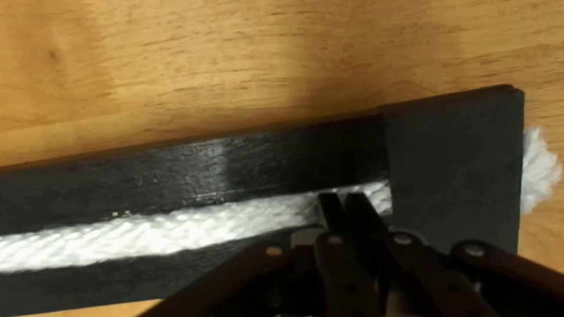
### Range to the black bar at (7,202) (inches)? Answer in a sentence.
The range from the camera to the black bar at (7,202) is 6.9 in.

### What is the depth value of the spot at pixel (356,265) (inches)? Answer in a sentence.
Relative to the camera, the spot at pixel (356,265) sits at a depth of 4.3 in.

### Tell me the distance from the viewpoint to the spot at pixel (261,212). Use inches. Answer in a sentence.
Seen from the camera, the spot at pixel (261,212) lies at a depth of 6.8 in.

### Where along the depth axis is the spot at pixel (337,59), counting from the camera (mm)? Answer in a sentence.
The range from the camera to the spot at pixel (337,59) is 208 mm.

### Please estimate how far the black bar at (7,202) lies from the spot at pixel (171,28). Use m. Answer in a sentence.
The segment joining the black bar at (7,202) and the spot at pixel (171,28) has a length of 0.106 m.

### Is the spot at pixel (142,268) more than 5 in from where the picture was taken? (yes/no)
yes

